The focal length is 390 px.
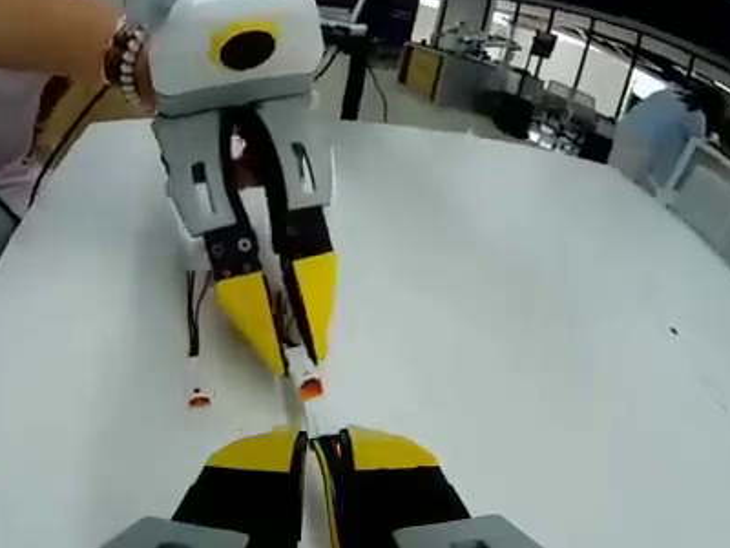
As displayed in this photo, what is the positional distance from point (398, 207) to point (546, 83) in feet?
18.76

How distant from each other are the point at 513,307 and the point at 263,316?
201mm

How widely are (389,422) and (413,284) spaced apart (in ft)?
0.39

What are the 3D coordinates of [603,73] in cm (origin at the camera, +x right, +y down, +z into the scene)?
(372.0, -291.6, 445.3)

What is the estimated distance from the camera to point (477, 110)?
4.82 m

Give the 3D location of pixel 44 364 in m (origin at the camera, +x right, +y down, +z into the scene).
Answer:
(-0.168, 0.051, 0.149)

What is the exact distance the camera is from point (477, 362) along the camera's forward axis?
231 mm

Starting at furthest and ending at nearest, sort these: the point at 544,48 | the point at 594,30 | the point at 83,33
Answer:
the point at 594,30, the point at 544,48, the point at 83,33

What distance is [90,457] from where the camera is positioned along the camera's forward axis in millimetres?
125

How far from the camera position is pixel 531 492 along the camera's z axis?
164mm

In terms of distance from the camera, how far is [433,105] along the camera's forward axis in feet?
15.29

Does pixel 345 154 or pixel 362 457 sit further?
pixel 345 154

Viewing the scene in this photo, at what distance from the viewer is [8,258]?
19.3 cm

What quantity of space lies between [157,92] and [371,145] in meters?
0.39

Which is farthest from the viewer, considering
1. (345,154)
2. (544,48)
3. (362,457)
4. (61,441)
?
(544,48)

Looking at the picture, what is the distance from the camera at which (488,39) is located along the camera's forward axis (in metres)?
4.64

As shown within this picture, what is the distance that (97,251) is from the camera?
8.96 inches

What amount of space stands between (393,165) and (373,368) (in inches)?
12.23

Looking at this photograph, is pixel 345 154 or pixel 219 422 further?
pixel 345 154

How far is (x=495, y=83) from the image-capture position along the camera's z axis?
4.63 metres

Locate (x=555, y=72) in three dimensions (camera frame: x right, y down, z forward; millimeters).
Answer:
(3063, -3041, 4878)

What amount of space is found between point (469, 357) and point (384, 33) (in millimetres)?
5985

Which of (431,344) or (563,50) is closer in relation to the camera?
(431,344)
